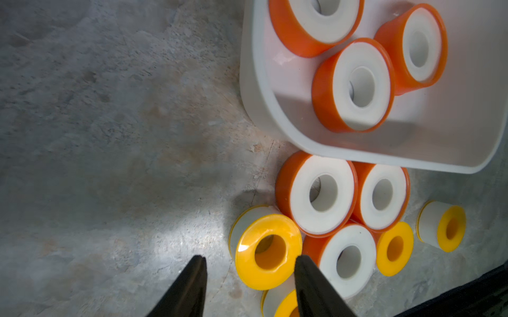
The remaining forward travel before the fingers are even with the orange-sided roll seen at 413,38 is 5.5 inches.
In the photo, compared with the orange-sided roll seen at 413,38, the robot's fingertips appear lower.
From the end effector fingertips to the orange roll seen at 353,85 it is 6.5 inches.
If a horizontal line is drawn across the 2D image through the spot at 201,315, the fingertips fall above it.
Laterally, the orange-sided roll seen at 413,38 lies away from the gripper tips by 6.2 inches right.
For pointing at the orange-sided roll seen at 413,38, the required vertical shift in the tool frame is up.
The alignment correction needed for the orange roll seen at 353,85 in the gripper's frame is 3.8 inches right and 2.9 inches up.
